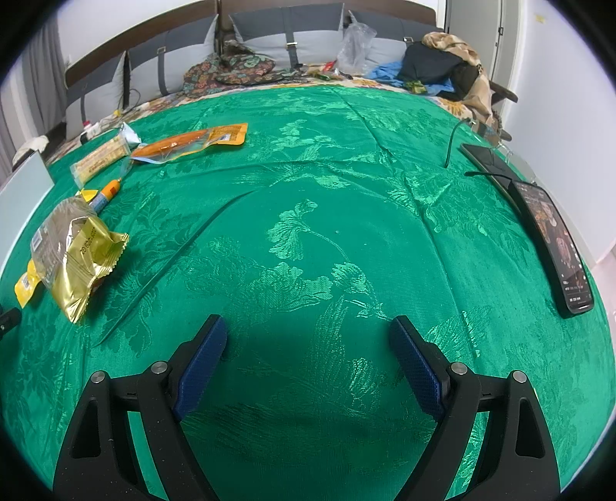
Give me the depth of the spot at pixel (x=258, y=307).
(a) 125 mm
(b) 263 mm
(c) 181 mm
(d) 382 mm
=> (a)
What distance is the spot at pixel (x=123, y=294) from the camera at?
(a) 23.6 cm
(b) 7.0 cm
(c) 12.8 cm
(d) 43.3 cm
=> (c)
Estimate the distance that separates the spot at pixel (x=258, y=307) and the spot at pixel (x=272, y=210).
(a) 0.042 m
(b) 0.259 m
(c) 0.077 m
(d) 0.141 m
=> (c)
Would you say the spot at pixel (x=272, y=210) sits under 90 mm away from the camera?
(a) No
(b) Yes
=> (a)
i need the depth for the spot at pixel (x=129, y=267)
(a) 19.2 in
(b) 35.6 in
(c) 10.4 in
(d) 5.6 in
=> (d)
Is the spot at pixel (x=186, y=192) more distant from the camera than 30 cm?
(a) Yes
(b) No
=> (b)
